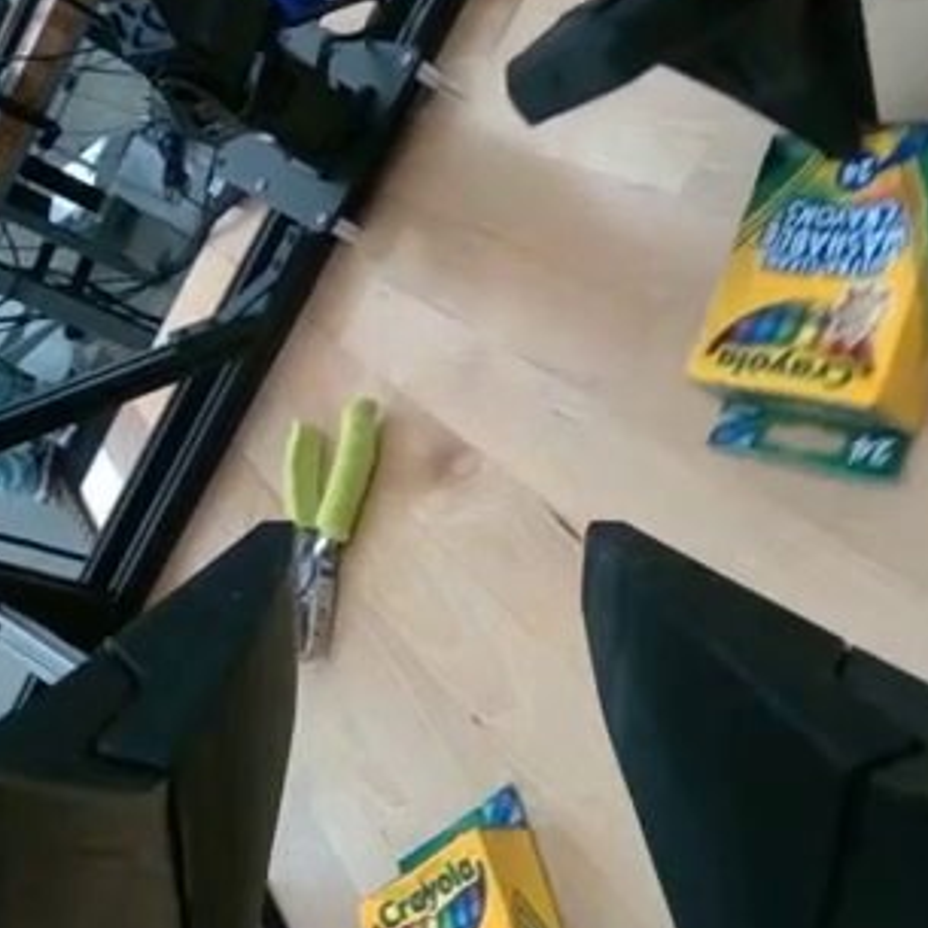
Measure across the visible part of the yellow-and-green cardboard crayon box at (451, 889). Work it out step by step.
Actual size: about 6.6 cm
Opposite edges: (381, 889), (549, 889)
Size in pixels = 549 - 381 = 168 px
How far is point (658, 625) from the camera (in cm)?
8.6
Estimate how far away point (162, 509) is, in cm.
66.2
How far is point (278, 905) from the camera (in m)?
0.47
